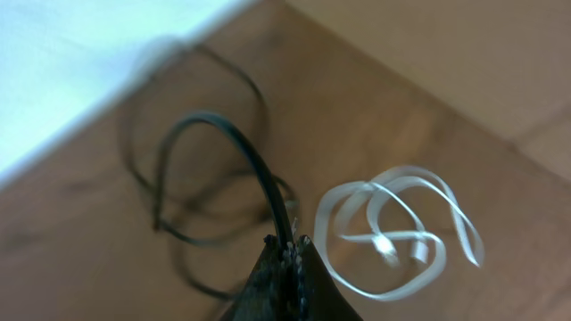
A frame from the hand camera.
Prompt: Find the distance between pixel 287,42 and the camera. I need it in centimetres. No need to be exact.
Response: 42 centimetres.

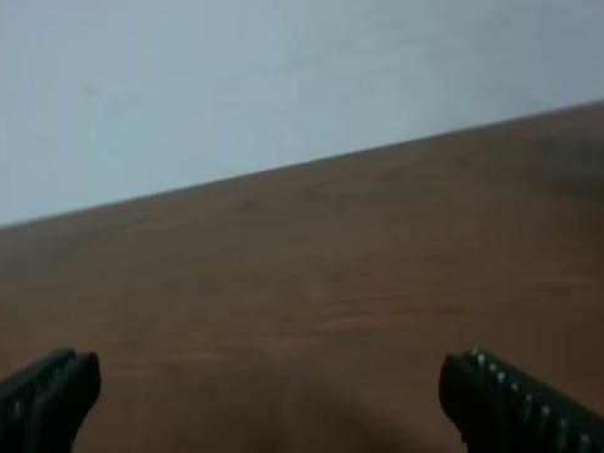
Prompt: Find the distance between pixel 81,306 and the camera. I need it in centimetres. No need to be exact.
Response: 40 centimetres.

